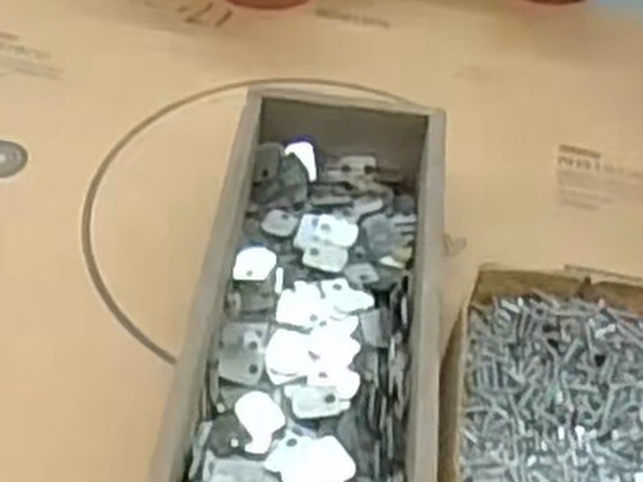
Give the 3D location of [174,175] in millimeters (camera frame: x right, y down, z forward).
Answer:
(-78, -34, 553)

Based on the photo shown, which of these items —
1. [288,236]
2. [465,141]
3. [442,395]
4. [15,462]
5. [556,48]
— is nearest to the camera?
[442,395]

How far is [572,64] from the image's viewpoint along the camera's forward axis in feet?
2.138

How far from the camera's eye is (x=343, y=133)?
0.544 m

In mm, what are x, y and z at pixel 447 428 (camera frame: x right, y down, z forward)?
(46, 69, 394)

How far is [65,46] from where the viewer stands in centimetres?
63.1

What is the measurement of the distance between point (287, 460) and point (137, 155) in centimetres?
21.5

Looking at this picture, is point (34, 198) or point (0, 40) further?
point (0, 40)

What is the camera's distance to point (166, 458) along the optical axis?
375mm

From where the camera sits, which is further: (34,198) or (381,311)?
(34,198)

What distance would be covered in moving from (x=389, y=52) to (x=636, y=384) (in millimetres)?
277

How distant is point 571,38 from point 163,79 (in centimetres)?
26.1

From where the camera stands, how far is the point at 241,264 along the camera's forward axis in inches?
19.17

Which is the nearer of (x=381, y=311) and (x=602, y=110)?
(x=381, y=311)

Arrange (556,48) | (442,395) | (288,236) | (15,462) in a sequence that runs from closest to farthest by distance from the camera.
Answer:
(442,395)
(15,462)
(288,236)
(556,48)

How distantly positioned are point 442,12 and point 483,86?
0.079 m

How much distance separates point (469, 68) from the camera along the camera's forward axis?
64.4cm

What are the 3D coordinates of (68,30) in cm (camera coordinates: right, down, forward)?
(-15.7, -13.1, 64.2)

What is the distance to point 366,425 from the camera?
1.413ft

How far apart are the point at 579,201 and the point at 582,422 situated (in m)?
0.158

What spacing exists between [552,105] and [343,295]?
0.217m

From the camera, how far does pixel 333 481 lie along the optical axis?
410 millimetres

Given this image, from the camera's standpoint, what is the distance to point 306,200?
0.517 metres
